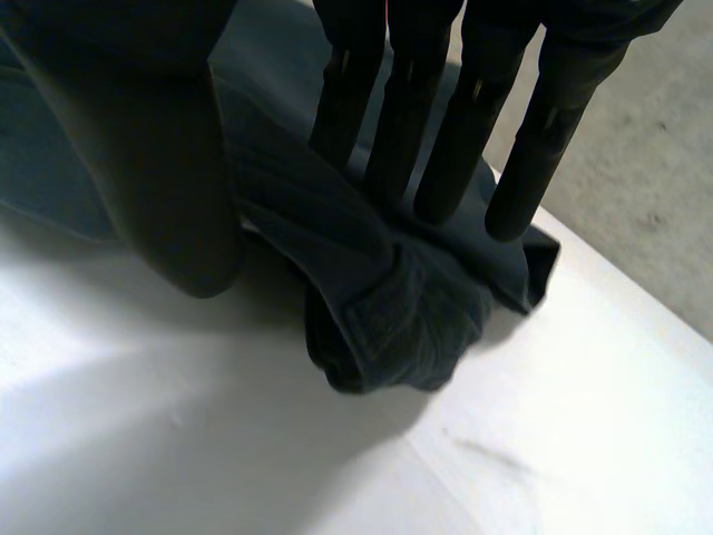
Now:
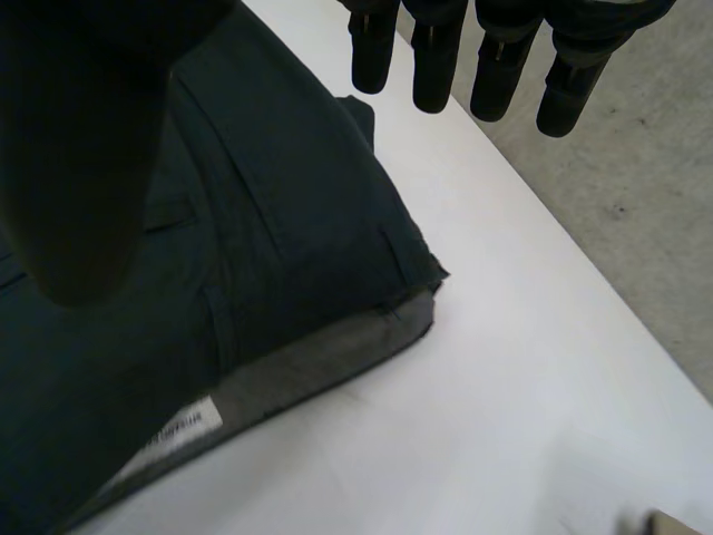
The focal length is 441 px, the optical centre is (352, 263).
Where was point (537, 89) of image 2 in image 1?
hidden
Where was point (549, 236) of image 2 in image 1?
[589, 257]
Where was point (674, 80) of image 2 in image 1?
[689, 80]
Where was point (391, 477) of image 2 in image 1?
out of view
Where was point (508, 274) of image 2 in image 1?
[580, 294]
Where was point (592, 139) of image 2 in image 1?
[609, 152]
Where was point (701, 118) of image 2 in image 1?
out of view
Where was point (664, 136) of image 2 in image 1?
[690, 137]
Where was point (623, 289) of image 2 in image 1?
[676, 305]
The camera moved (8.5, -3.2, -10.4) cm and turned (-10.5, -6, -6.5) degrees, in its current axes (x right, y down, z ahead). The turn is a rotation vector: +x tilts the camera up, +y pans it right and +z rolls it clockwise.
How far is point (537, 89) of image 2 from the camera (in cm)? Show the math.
In image 1: hidden, so can't triangulate
Depth by eye ≈ 65.4 cm
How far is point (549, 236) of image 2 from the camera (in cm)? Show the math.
In image 1: (589, 257)
Lens distortion: small
Without the rotation = (589, 257) rotated by (10.5, 6, 6.5) degrees = (660, 204)
Disparity in x = 660 - 549 = 111 px
Pixels from centre = 660 - 352 = 308 px
Depth = (focal length × move right - pixels from centre × move ahead) / disparity = (441 × 8.5 - 308 × (-10.4)) / 111 = (3748.5 - (-3203.2)) / 111 = 6951.7 / 111 = 62.6 cm
